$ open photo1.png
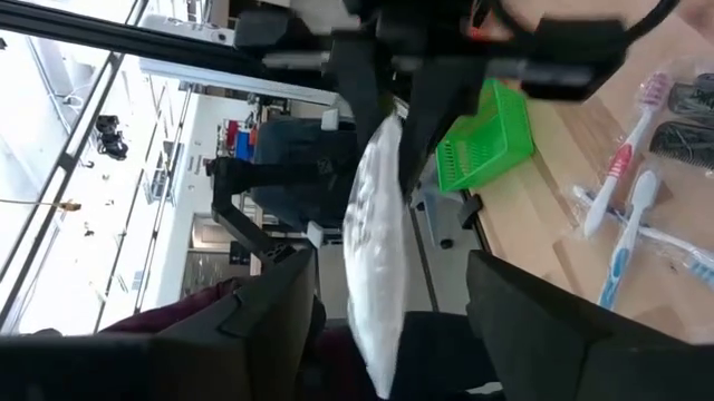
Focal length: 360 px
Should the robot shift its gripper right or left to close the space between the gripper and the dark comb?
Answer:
right
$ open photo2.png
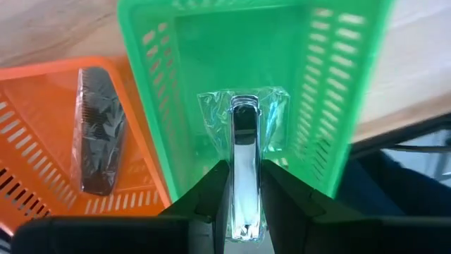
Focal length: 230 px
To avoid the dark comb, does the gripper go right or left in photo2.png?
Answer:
right
